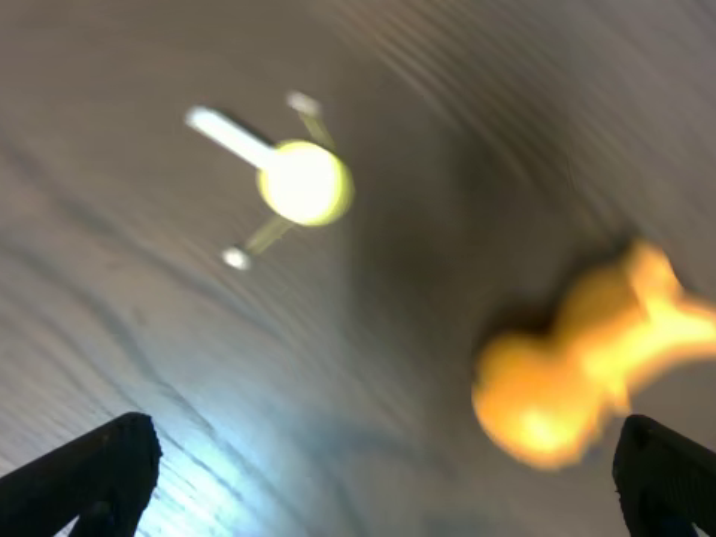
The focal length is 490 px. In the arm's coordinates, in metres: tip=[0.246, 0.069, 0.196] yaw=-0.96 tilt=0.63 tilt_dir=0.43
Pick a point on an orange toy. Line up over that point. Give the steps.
Orange toy: at (633, 328)
Spot straight below the gripper: (332, 376)
Gap right in the picture: about 0.152 m
Gap up in the picture: about 0.029 m
Picture right, in the arm's axes = (cos(yaw), sin(yaw)) = (cos(-0.96), sin(-0.96)) = (0.574, -0.819)
Picture up, in the arm's axes = (-sin(yaw), cos(yaw)) = (0.819, 0.574)
Move = gap right * picture right + gap up * picture up = 0.152 * (0.574, -0.819) + 0.029 * (0.819, 0.574) = (0.111, -0.108) m
Target = tip + move = (0.246, 0.069) + (0.111, -0.108) = (0.357, -0.039) m
Length of the move = sqrt(0.111^2 + (-0.108)^2) = 0.155 m
Lined up before moving (within 0.02 m)? 0.155 >= 0.02, so no
